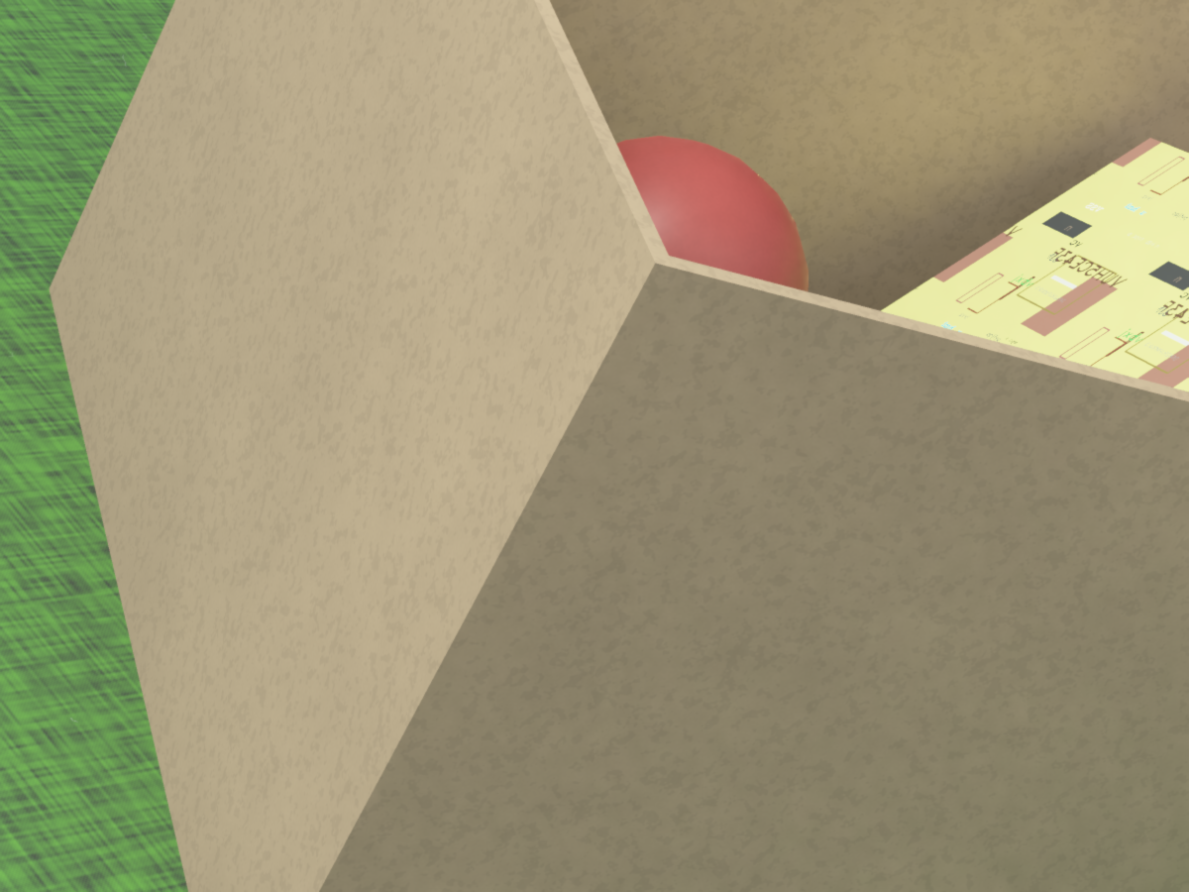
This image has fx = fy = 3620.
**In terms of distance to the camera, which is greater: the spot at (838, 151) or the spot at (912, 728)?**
That would be the spot at (838, 151).

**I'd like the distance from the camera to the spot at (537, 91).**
Roughly 75.7 cm from the viewpoint.

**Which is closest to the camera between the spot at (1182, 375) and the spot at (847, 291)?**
The nearer one is the spot at (1182, 375).

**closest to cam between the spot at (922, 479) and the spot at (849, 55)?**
The spot at (922, 479) is closer to the camera.

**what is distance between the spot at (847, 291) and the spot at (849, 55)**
About 8.4 cm, straight-line.

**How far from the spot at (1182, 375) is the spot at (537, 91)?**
About 25.1 cm.

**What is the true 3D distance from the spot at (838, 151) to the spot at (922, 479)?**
Somewhere around 33.0 cm.

